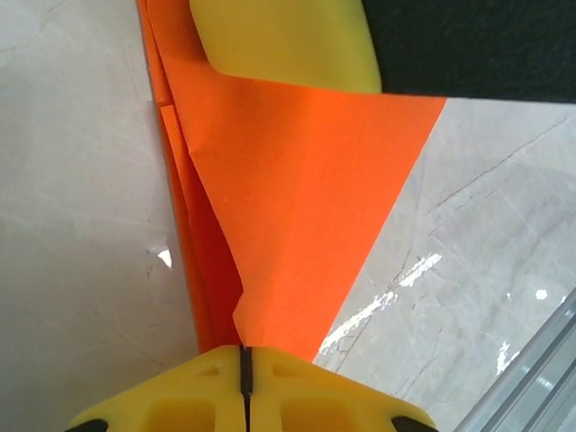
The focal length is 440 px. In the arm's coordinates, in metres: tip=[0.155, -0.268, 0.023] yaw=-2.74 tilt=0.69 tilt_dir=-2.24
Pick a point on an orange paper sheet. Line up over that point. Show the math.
Orange paper sheet: pixel (288, 175)
Spot straight below the gripper: (224, 355)
Error right in the picture ≈ 0.016 m
Error up in the picture ≈ 0.040 m
Picture right, in the arm's axes = (cos(yaw), sin(yaw)) = (cos(-2.74), sin(-2.74)) = (-0.920, -0.391)
Picture up, in the arm's axes = (-sin(yaw), cos(yaw)) = (0.391, -0.920)
Move = error right * picture right + error up * picture up = 0.016 * (-0.920, -0.391) + 0.040 * (0.391, -0.920) = (0.001, -0.043) m
Goal = tip + move = (0.155, -0.268) + (0.001, -0.043) = (0.156, -0.311) m
Distance to move = sqrt(0.001^2 + (-0.043)^2) = 0.043 m
Lined up to begin with (within 0.02 m)? 0.043 >= 0.02, so no
